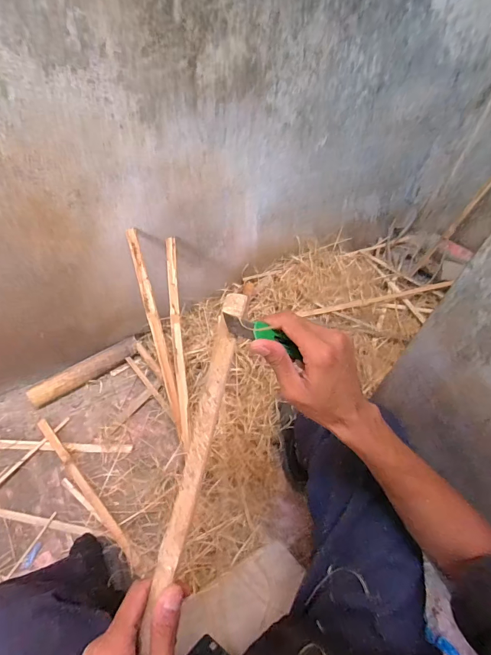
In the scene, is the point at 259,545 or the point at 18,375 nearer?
the point at 259,545

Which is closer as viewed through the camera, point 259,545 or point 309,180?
point 259,545

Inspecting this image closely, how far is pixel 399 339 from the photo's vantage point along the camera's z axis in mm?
1163

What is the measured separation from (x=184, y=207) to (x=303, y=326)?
688 mm

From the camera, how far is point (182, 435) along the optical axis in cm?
89.2

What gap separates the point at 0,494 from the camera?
0.93 metres

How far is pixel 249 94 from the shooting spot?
0.80 m

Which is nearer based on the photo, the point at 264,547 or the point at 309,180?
the point at 264,547

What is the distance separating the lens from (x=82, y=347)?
1.12 m

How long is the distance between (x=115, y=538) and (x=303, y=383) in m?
0.78

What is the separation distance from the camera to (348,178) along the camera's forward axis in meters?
1.14

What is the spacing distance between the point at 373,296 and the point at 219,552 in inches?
35.45

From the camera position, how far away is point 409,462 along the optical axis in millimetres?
385

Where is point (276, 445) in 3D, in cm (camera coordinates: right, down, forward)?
(8.5, 32.5, 98.2)

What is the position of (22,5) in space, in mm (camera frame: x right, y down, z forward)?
(-324, -467, 542)

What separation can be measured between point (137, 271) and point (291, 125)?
51.8 centimetres

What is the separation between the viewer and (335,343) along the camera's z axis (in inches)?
13.32

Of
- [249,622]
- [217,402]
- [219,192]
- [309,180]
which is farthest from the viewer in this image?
[309,180]

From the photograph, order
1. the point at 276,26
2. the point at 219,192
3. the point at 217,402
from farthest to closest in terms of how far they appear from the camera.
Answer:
1. the point at 219,192
2. the point at 276,26
3. the point at 217,402

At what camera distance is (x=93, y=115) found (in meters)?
0.69

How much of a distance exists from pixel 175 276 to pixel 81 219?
25.2cm

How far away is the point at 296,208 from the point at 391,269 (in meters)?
0.47

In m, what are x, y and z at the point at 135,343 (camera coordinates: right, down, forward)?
(-0.346, 0.054, 1.136)
